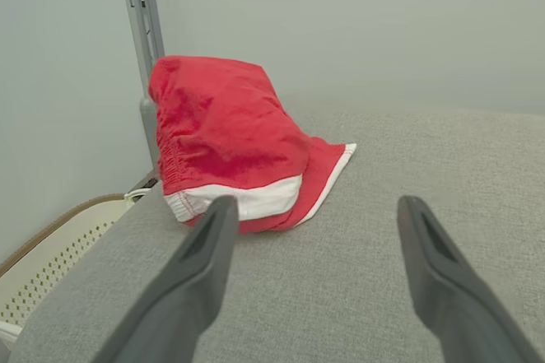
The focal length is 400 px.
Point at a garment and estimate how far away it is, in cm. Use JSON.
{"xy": [239, 152], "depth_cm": 30.2}
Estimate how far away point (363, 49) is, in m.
0.826
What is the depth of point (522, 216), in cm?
32.2
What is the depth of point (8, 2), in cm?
53.0
